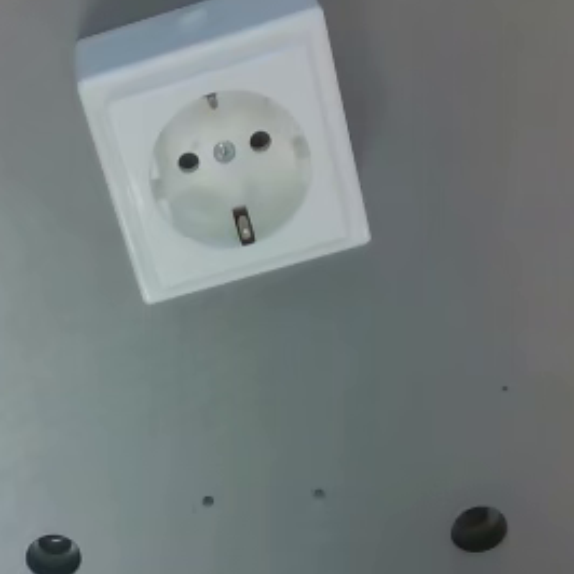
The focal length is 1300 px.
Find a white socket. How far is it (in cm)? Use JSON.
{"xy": [210, 98], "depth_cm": 31.8}
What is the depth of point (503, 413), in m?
0.412
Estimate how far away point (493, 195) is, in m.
0.379
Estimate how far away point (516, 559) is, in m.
0.437
